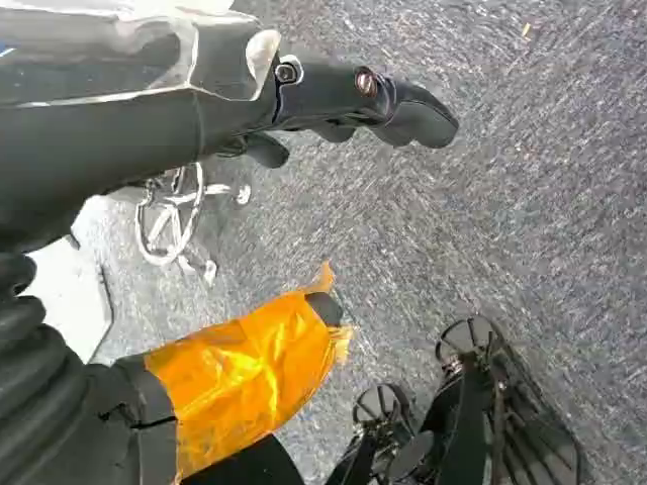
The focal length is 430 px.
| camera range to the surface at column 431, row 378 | 0.629 m |
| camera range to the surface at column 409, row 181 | 0.702 m |
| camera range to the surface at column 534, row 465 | 0.499 m |
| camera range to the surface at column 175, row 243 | 1.159 m |
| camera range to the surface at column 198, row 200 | 1.089 m |
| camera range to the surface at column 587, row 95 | 0.535 m |
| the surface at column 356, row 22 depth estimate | 0.836 m |
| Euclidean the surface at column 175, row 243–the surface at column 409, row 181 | 0.706 m |
